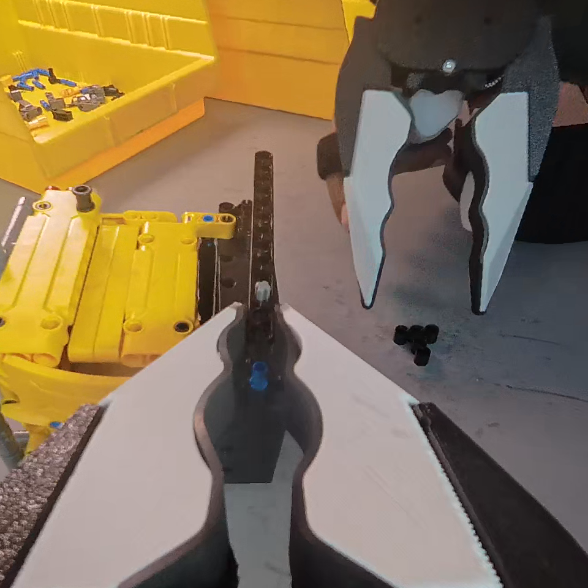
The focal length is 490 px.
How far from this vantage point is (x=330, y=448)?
84 mm

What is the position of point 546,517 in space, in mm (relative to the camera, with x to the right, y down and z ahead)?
(38, 34, 72)

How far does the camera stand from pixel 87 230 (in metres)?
0.19

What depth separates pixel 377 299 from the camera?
301 millimetres

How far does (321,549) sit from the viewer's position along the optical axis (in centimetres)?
6.6

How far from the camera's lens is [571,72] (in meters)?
0.35

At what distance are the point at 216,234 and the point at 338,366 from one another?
0.364ft

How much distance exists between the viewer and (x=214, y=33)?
0.49 meters

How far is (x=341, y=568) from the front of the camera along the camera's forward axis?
0.06 m

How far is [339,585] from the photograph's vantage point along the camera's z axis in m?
0.07

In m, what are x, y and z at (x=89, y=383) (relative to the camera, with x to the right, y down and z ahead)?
(-0.061, 0.027, 0.141)

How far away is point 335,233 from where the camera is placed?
0.36 meters

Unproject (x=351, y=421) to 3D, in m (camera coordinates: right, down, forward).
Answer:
(0.011, 0.024, 0.091)
